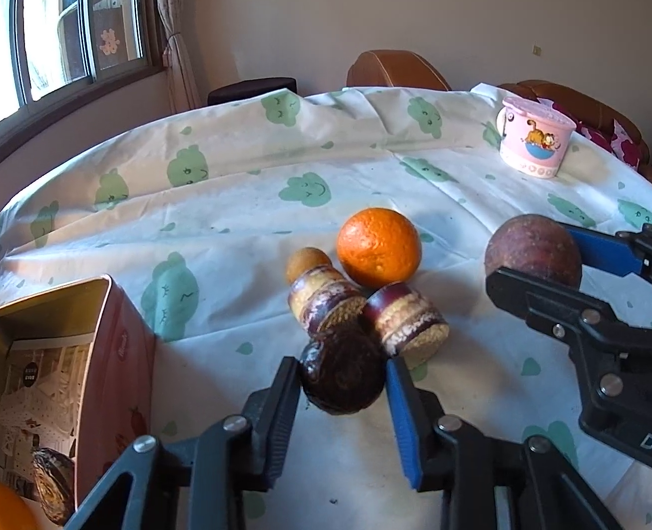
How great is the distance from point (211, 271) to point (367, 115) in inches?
9.81

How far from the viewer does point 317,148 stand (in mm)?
306

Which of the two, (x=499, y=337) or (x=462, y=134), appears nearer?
(x=499, y=337)

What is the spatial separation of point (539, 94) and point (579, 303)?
2.648 m

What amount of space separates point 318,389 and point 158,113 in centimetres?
217.9

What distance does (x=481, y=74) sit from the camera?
191.2 centimetres

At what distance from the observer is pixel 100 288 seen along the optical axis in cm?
12.7

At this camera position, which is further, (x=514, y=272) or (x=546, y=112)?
(x=546, y=112)

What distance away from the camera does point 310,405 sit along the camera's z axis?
124 mm

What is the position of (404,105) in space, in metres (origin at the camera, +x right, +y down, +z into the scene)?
(0.094, -0.200, 0.336)

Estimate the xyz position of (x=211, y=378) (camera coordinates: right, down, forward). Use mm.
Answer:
(-56, 54, 134)

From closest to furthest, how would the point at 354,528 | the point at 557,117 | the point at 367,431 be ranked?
the point at 354,528 < the point at 367,431 < the point at 557,117

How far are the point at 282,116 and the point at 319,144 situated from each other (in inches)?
2.15

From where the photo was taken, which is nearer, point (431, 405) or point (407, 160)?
point (431, 405)

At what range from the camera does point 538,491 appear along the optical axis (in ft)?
0.135

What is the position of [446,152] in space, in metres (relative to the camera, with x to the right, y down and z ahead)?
(0.142, -0.137, 0.329)

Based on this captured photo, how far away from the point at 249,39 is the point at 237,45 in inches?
3.82

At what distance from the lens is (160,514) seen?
0.046m

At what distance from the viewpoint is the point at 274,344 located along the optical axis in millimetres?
148

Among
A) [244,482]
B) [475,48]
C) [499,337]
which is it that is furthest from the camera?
[475,48]

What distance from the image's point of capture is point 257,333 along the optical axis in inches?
6.03

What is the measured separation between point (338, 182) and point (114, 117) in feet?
5.485

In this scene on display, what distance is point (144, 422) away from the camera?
0.362ft
